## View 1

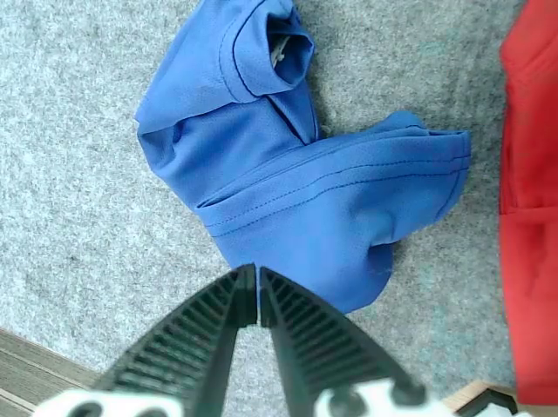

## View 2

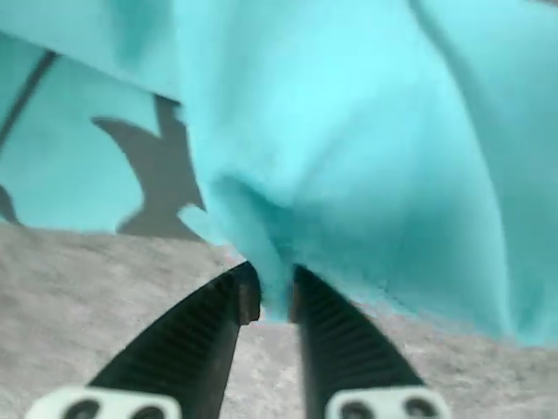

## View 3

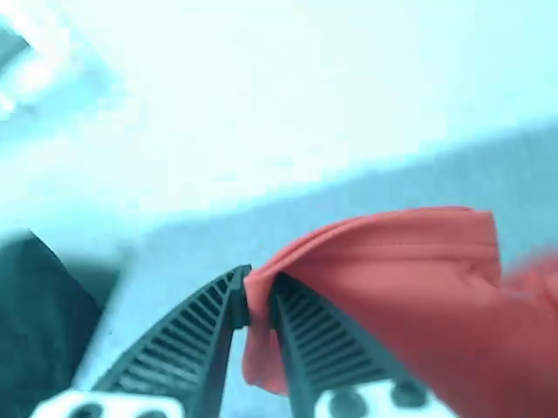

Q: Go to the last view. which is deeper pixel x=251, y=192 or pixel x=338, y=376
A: pixel x=251, y=192
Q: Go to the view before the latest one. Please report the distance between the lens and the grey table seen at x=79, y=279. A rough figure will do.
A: 147 mm
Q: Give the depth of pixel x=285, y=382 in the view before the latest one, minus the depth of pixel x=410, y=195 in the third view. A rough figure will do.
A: -325 mm
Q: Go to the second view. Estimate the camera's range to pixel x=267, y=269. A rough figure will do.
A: 124 mm
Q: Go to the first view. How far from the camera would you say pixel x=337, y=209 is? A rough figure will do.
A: 177 mm
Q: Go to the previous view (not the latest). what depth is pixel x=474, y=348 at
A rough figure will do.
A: 153 mm
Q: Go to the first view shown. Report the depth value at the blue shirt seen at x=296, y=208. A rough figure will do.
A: 195 mm
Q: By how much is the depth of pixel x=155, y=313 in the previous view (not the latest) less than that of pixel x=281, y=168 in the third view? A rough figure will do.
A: 414 mm
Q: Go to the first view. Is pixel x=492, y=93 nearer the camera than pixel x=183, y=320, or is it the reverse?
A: pixel x=183, y=320
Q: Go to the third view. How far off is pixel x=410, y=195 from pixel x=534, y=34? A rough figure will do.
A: 212 mm
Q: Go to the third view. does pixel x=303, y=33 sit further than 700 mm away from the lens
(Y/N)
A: N
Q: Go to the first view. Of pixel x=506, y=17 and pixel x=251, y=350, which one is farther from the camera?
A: pixel x=251, y=350
